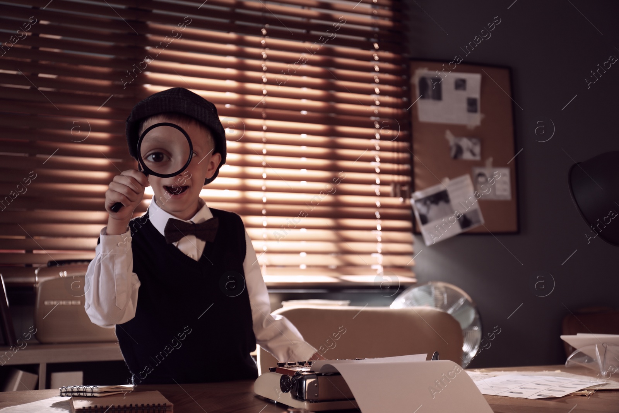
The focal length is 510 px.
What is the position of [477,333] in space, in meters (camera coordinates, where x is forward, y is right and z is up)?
(2.19, 0.72, -0.54)

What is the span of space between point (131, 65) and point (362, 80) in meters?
1.11

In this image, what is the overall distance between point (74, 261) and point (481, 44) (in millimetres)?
2293

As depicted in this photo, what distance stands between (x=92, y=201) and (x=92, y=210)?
42mm

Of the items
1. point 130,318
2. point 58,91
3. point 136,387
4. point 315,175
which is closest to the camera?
point 136,387

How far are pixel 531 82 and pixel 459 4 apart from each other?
586 millimetres

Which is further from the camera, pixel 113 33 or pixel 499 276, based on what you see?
pixel 499 276

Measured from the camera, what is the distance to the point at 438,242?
2.58 meters

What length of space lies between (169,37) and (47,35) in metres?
0.49

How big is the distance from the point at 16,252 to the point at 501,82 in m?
2.46

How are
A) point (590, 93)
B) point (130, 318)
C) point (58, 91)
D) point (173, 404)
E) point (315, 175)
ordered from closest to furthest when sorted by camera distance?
point (173, 404) → point (130, 318) → point (58, 91) → point (315, 175) → point (590, 93)

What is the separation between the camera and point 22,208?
6.59ft

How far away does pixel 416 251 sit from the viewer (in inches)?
101

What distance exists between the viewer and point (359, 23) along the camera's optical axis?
103 inches

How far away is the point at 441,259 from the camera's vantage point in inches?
102

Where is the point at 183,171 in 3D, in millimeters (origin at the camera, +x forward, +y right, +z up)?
(1002, -247, 68)

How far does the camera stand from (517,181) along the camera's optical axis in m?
2.73

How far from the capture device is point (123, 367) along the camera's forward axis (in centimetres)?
200

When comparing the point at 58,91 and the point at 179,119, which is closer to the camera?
the point at 179,119

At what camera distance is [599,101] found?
9.69ft

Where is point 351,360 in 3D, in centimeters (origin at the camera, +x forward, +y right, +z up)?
(71, 6, -21)

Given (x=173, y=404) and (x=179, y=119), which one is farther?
(x=179, y=119)

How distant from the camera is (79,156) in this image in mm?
2100
